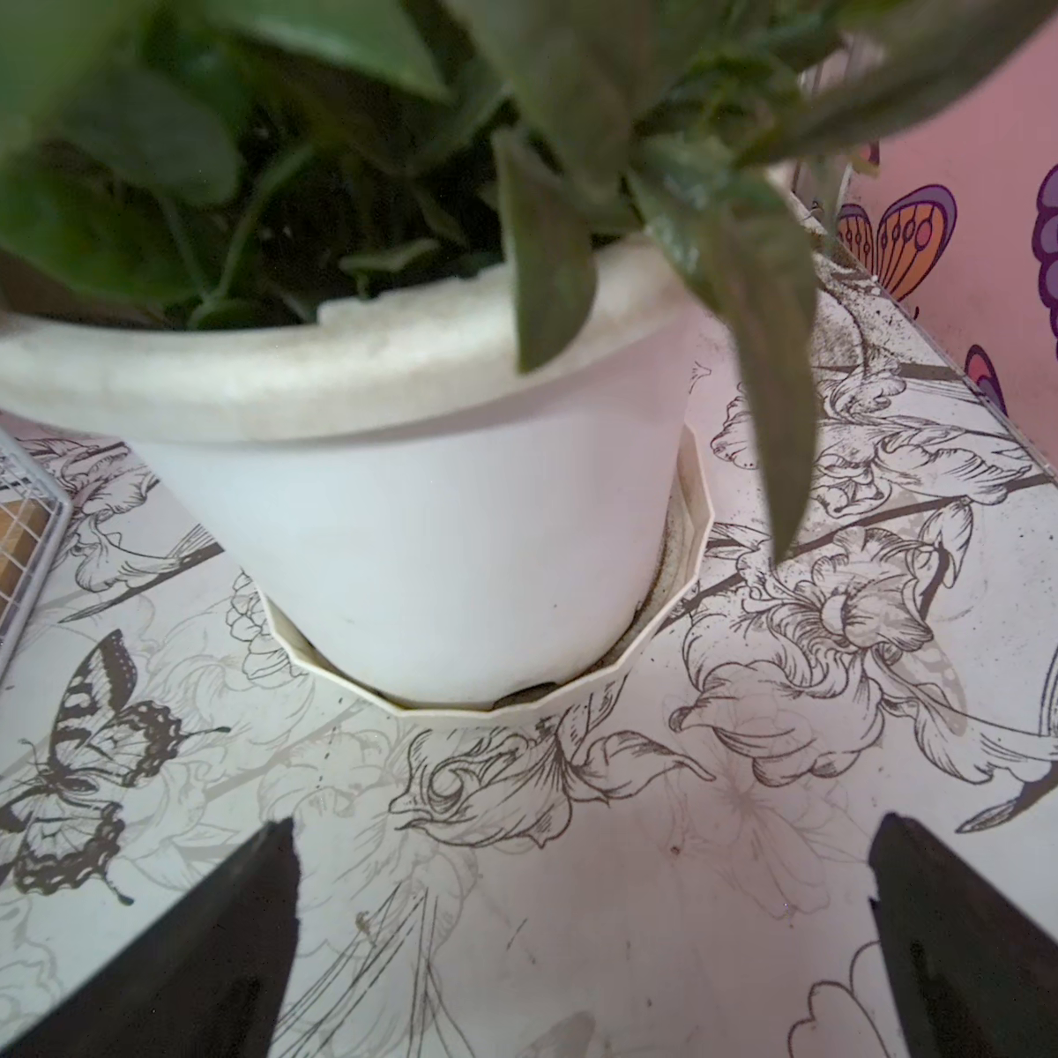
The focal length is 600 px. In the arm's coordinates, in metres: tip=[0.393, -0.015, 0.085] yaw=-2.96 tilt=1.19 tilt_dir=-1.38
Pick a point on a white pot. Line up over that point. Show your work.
White pot: at (413, 512)
Where the gripper would land: (594, 943)
Gap right in the image ~ -0.029 m
Gap up in the image ~ 0.041 m
Image right, in the arm's axes = (cos(yaw), sin(yaw)) = (cos(-2.96), sin(-2.96)) = (-0.984, -0.181)
Image up, in the arm's axes = (-sin(yaw), cos(yaw)) = (0.181, -0.984)
Move = gap right * image right + gap up * image up = -0.029 * (-0.984, -0.181) + 0.041 * (0.181, -0.984) = (0.036, -0.035) m
New position = tip + move = (0.393, -0.015) + (0.036, -0.035) = (0.429, -0.050) m
Distance to move = sqrt(0.036**2 + (-0.035)**2) = 0.050 m
Lined up before moving (within 0.02 m)? 0.050 >= 0.02, so no
